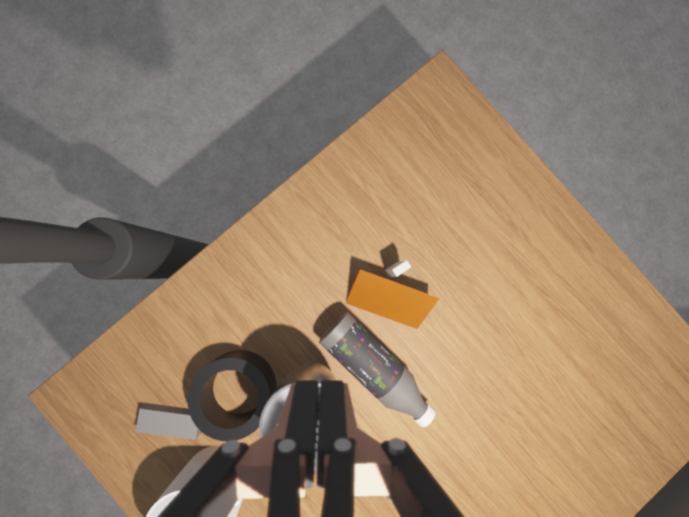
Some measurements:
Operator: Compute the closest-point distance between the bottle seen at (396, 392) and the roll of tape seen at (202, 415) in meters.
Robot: Approx. 0.083m.
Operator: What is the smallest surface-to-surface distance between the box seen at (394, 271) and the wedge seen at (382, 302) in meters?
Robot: Approx. 0.007m.
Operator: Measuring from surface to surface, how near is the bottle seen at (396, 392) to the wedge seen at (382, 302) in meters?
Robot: Approx. 0.017m.
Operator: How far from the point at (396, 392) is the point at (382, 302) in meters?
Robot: Approx. 0.122m.
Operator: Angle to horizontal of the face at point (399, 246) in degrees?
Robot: Approx. 0 degrees.
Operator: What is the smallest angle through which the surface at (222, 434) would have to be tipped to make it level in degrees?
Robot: Approx. 1 degree.
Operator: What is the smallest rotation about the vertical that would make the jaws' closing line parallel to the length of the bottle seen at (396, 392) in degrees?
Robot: Approx. 44 degrees.
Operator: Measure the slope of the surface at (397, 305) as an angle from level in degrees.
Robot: Approx. 44 degrees.
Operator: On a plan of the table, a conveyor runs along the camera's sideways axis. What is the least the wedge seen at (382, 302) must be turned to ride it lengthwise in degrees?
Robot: Approx. 20 degrees.
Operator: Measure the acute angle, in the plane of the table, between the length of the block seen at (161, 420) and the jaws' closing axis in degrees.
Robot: Approx. 8 degrees.
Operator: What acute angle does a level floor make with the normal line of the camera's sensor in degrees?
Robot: Approx. 86 degrees.
